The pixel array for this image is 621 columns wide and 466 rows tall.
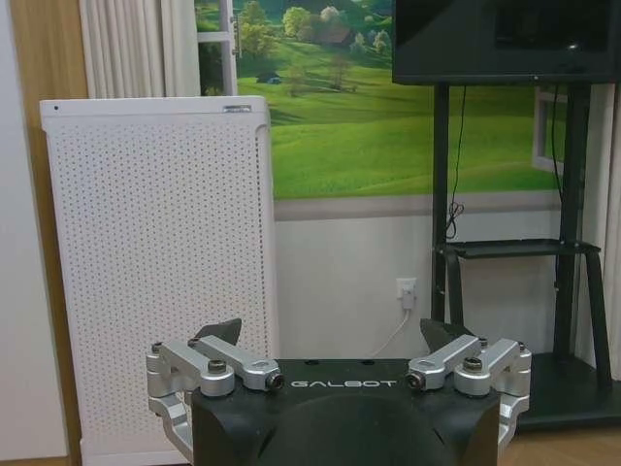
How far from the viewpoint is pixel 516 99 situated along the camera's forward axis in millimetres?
1493

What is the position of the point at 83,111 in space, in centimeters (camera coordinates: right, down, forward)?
(-56.8, -31.6, 93.4)

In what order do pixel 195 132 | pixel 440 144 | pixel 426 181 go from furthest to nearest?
pixel 426 181
pixel 440 144
pixel 195 132

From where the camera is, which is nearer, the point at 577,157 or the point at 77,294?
the point at 77,294

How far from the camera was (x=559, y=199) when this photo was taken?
5.127ft

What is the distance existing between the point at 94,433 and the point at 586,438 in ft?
4.95

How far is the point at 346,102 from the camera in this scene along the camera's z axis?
1.47 m

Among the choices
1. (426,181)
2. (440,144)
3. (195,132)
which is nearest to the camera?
(195,132)

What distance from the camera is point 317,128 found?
1480mm

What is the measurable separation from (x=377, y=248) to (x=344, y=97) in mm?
606

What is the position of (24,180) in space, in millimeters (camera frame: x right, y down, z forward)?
(-746, -152, 975)

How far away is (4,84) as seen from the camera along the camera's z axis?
0.94 m

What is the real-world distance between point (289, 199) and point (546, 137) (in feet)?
3.48

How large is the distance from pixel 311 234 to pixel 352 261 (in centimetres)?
20.1

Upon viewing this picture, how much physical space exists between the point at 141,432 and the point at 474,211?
1409mm

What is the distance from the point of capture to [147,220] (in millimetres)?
982

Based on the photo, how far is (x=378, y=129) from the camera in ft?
4.89

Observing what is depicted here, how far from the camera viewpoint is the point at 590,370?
1462 mm

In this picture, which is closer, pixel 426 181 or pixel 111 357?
pixel 111 357

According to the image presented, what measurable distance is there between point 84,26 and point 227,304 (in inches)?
40.95

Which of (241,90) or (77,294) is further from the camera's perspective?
(241,90)

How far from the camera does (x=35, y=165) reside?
3.245ft

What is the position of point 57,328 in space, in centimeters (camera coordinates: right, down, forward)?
(-71.3, 25.0, 105.2)
